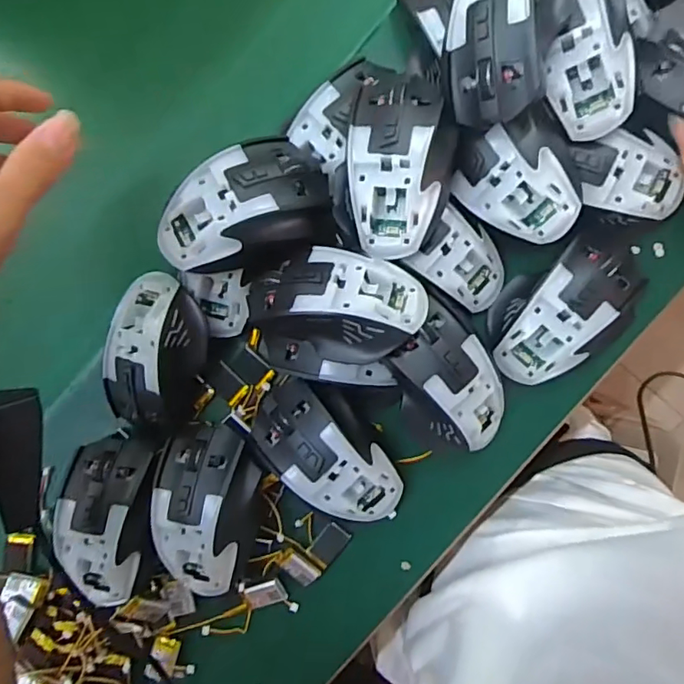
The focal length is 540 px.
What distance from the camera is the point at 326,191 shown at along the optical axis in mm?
368

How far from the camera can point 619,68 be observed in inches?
12.70

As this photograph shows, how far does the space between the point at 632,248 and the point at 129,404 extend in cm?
38.1

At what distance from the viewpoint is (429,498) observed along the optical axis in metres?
0.397

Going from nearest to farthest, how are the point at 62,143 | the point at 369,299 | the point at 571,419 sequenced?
the point at 62,143 → the point at 369,299 → the point at 571,419

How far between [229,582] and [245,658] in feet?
0.276

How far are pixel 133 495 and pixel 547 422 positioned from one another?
300 millimetres

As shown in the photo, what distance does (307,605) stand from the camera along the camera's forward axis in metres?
0.407

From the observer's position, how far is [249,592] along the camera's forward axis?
397 mm

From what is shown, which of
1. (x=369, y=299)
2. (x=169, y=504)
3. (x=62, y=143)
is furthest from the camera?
(x=169, y=504)

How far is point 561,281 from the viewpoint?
35.9 centimetres

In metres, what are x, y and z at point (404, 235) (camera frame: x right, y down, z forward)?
(0.040, -0.069, 0.346)

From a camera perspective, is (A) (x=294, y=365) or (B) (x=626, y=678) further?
(A) (x=294, y=365)

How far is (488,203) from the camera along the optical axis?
14.07 inches

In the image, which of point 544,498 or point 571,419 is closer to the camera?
point 544,498

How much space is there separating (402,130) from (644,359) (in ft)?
2.935

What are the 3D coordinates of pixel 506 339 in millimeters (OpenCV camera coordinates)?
(116, -2, 379)

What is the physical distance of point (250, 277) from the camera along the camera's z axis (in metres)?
0.372

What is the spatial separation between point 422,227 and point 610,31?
156 millimetres

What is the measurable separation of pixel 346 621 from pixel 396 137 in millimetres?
346

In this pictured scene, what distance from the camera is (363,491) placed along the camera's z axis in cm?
37.6

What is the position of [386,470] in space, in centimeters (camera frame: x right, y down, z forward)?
(3.1, 9.0, 37.6)

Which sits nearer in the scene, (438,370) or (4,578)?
(438,370)
